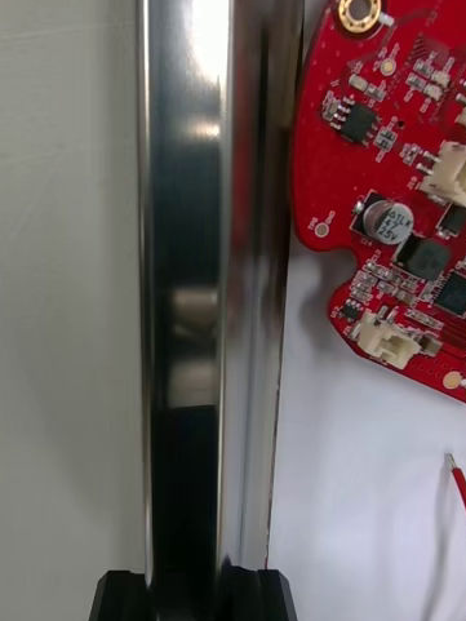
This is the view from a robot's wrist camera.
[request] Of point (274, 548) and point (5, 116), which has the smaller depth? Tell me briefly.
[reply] I'd say point (5, 116).
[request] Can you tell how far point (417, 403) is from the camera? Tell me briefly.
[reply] Depth: 10.4 centimeters.
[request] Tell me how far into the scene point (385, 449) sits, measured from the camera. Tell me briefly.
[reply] The camera is 10.7 centimeters from point (385, 449).
